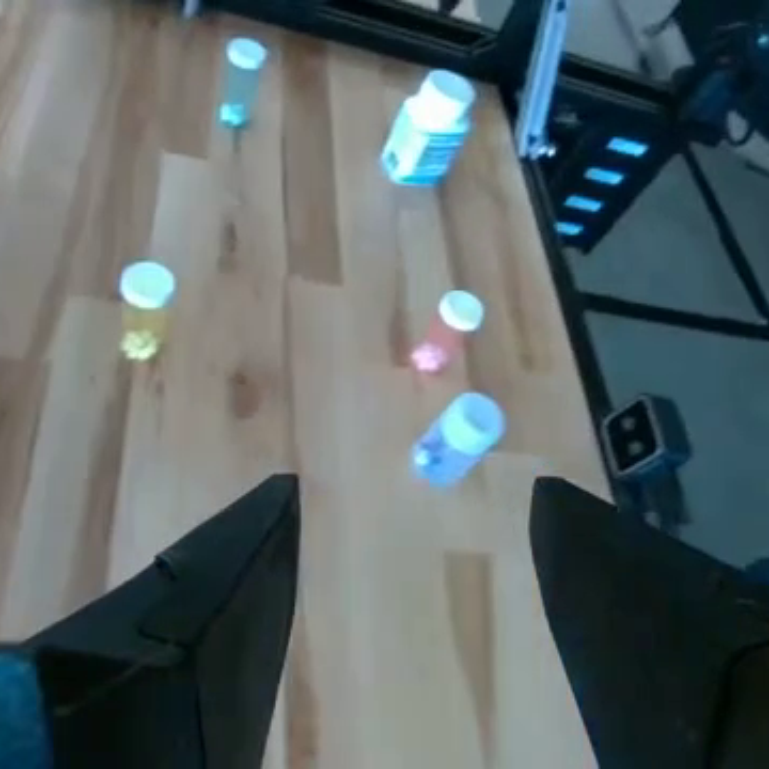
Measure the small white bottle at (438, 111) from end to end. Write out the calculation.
Actual size: about 8.9 cm
Edges: (404, 181), (457, 74)
Apparent size = sqrt((457 - 404)^2 + (181 - 74)^2) = 119 px
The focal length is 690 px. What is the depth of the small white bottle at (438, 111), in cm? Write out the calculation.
Distance from the camera = focal length * actual size / apparent size = 690 * 8.9 / 119 = 51.6 cm
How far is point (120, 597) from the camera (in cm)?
6.6
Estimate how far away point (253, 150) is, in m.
0.531
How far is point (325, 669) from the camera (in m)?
0.345
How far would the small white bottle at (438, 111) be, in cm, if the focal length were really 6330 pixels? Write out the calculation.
Distance from the camera = focal length * actual size / apparent size = 6330 * 8.9 / 119 = 473.4 cm
